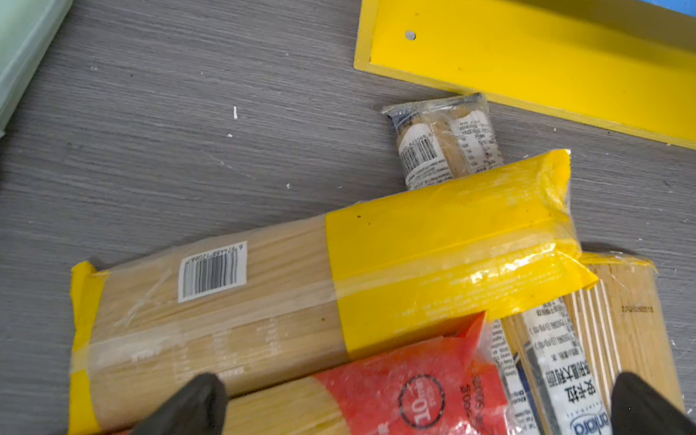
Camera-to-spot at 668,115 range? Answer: 32.9cm.
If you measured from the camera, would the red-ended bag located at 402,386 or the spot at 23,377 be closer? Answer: The red-ended bag located at 402,386.
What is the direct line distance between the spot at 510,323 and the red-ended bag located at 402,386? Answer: 7.8cm.
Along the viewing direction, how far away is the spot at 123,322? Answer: 24.6cm.
